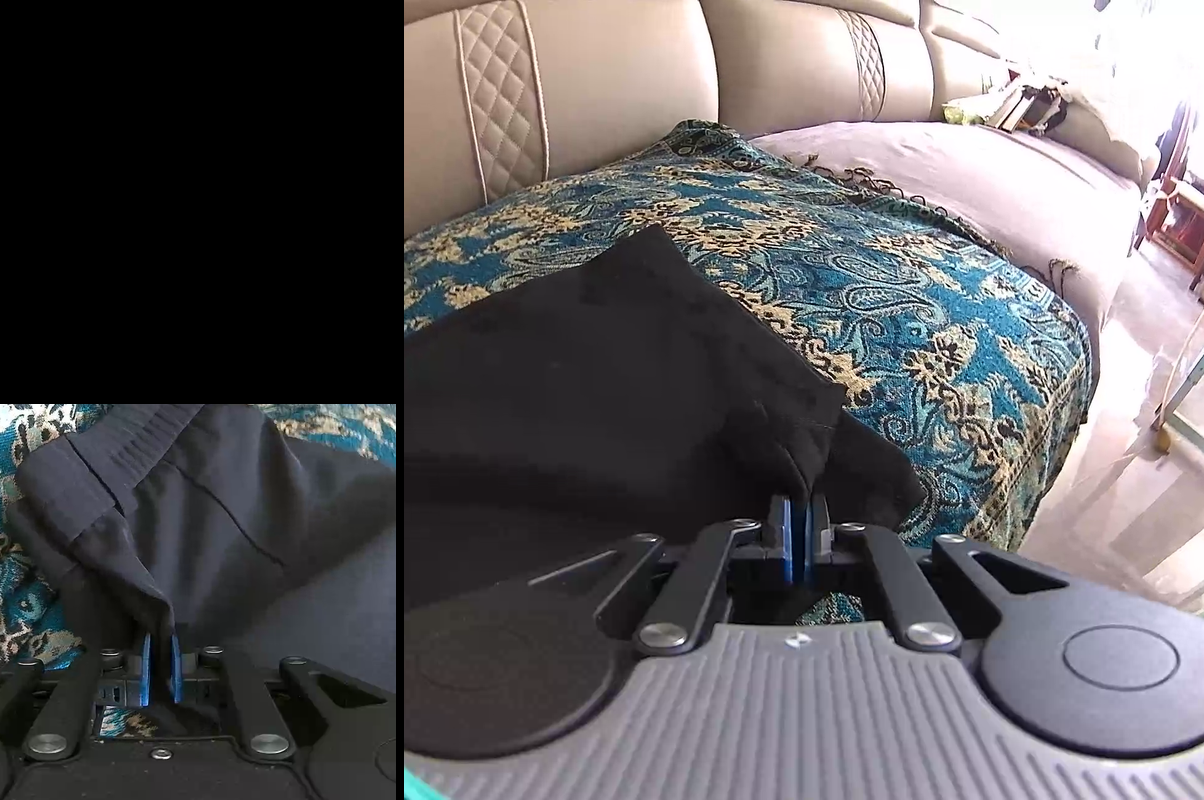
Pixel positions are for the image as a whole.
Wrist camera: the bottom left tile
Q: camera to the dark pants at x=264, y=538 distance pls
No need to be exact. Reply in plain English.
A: 8 inches, roughly.
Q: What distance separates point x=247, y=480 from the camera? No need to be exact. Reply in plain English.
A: Approximately 8 inches.
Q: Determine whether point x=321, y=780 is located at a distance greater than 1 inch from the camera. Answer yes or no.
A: yes
